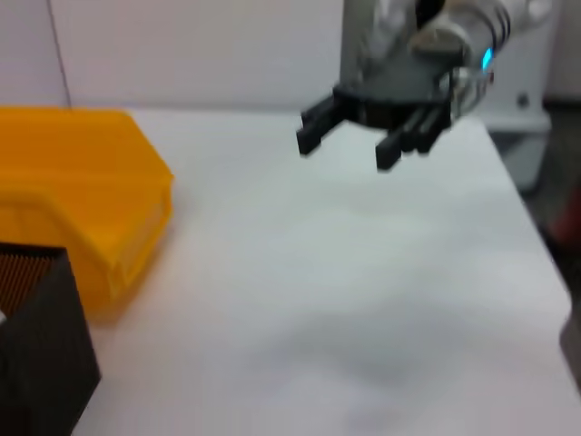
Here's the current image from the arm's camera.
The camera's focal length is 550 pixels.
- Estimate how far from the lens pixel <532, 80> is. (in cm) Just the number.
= 195.2
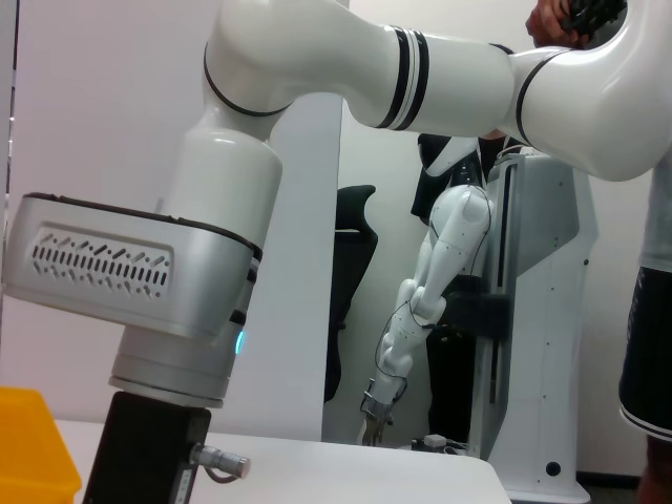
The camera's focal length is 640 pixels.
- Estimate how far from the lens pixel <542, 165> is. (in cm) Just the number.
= 192.3
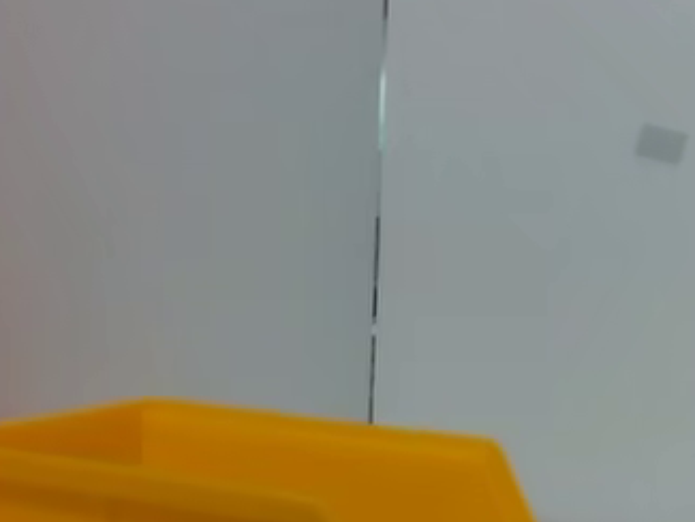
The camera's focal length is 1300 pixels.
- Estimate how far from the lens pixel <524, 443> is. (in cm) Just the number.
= 88.4
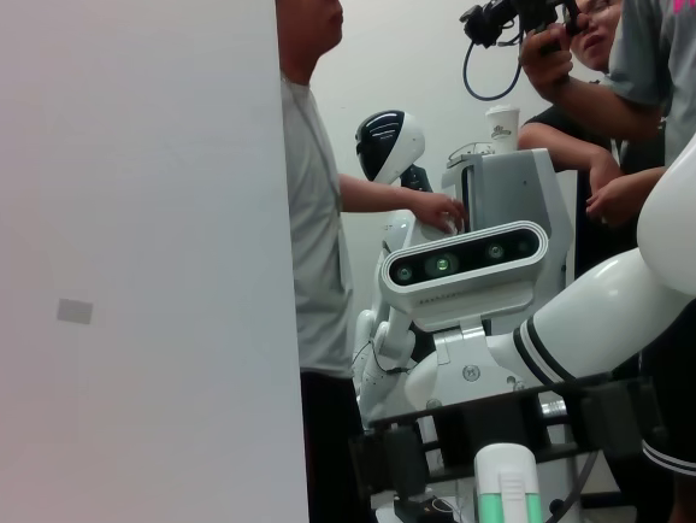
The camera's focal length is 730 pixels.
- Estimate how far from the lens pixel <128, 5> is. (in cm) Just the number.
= 68.5
